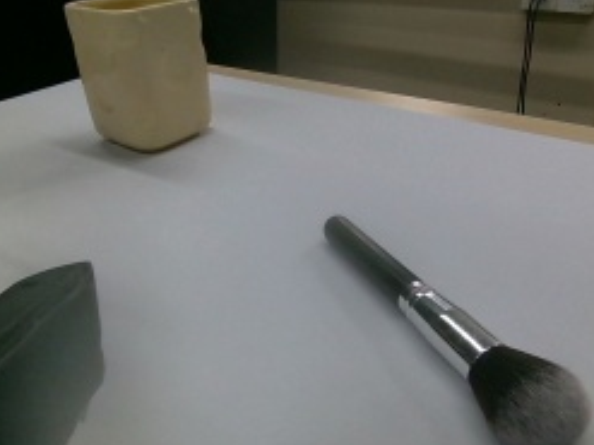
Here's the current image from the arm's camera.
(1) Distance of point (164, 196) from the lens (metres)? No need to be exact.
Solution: 0.36 m
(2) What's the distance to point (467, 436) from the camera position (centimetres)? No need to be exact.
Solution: 18 cm
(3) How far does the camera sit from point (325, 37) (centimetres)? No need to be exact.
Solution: 168 cm
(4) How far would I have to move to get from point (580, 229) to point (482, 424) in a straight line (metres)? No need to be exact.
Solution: 0.16 m
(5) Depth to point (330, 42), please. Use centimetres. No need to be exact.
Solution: 168 cm
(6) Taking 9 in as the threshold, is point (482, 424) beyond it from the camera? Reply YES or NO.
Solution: NO
